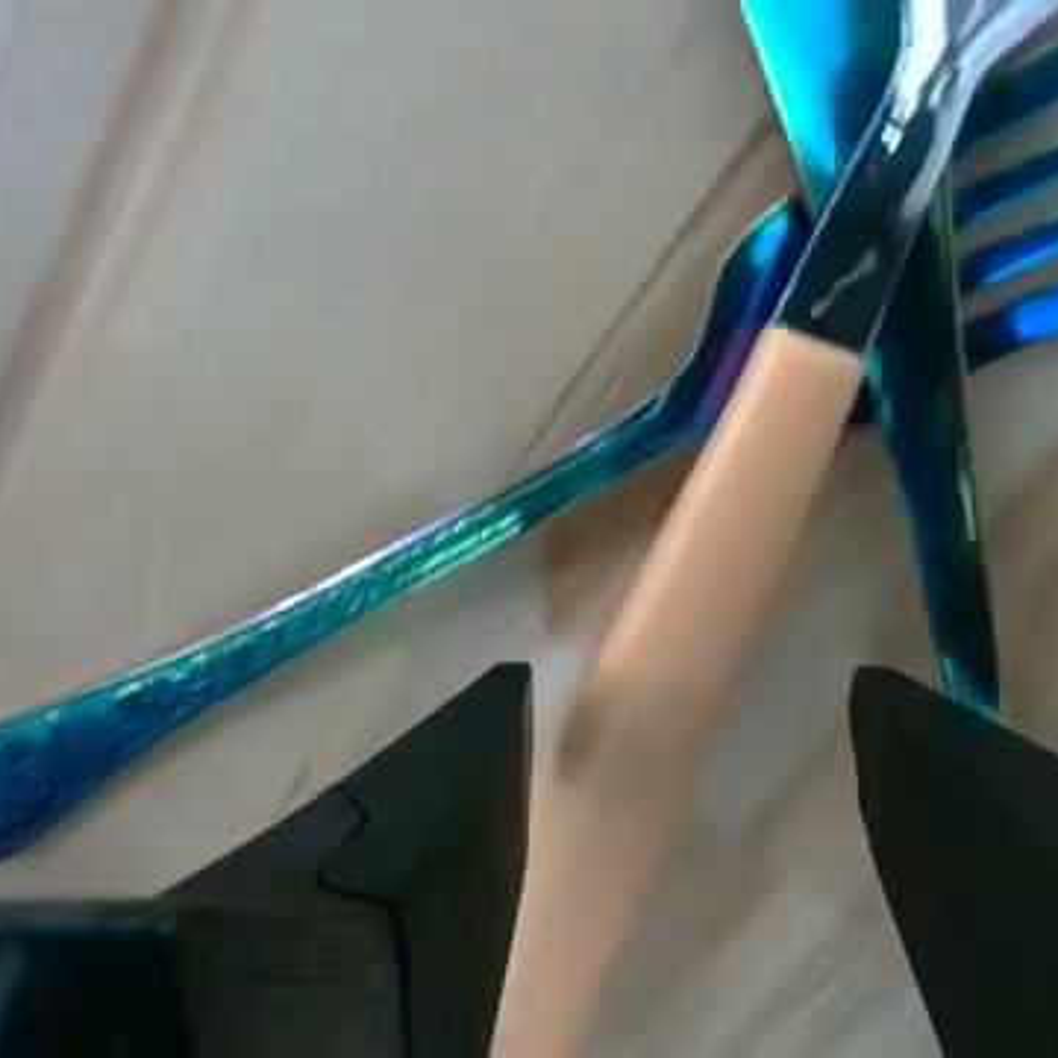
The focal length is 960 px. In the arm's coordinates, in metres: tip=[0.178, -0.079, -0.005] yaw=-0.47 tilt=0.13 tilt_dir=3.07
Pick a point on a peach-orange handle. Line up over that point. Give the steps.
Peach-orange handle: at (662, 677)
Going straight down, the gripper lands at: (696, 703)
Error right in the picture ≈ -0.003 m
Error up in the picture ≈ 0.006 m
Picture right, in the arm's axes = (cos(yaw), sin(yaw)) = (cos(-0.47), sin(-0.47)) = (0.892, -0.453)
Picture up, in the arm's axes = (-sin(yaw), cos(yaw)) = (0.453, 0.892)
Move = error right × picture right + error up × picture up = -0.003 × (0.892, -0.453) + 0.006 × (0.453, 0.892) = (0.000, 0.007) m
Goal = tip + move = (0.178, -0.079) + (0.000, 0.007) = (0.178, -0.072) m
Distance to move = √(0.000² + 0.007²) = 0.007 m
Lined up to begin with (within 0.02 m)? 0.007 < 0.02, so yes
